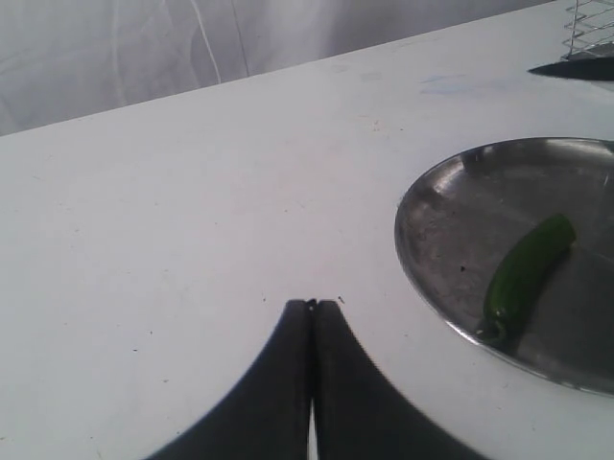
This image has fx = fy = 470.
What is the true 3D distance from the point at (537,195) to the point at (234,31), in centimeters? 54.0
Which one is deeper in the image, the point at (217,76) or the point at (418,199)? point at (217,76)
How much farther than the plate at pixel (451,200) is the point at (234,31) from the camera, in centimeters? 35.3
